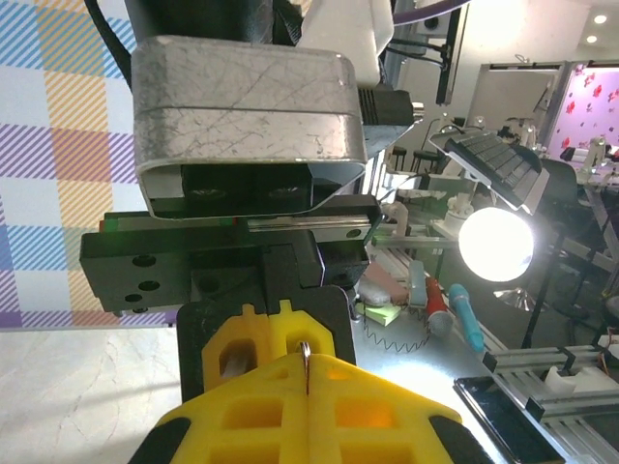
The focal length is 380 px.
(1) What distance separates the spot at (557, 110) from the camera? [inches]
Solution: About 157.9 inches from the camera.
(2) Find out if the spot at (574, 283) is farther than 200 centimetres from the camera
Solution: Yes.
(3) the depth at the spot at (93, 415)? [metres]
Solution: The spot at (93, 415) sits about 0.514 metres away.
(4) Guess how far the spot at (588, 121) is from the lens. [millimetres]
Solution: The spot at (588, 121) sits about 3825 millimetres away.
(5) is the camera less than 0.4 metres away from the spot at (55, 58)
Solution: No.
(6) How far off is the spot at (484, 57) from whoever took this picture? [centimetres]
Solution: Depth: 451.8 centimetres.
